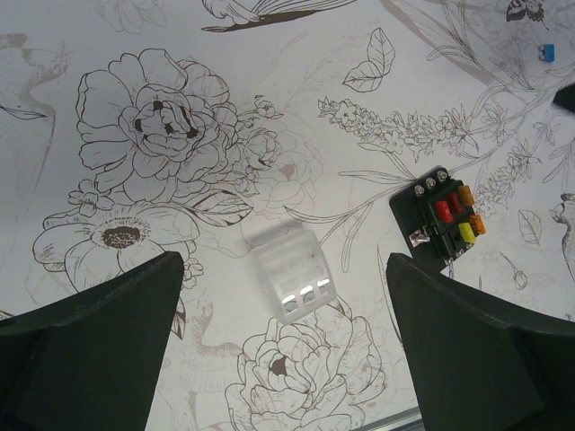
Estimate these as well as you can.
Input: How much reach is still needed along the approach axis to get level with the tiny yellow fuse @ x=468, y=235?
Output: 0.10 m
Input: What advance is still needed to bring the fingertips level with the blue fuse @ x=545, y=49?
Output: 0.30 m
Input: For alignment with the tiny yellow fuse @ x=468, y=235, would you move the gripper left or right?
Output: Right
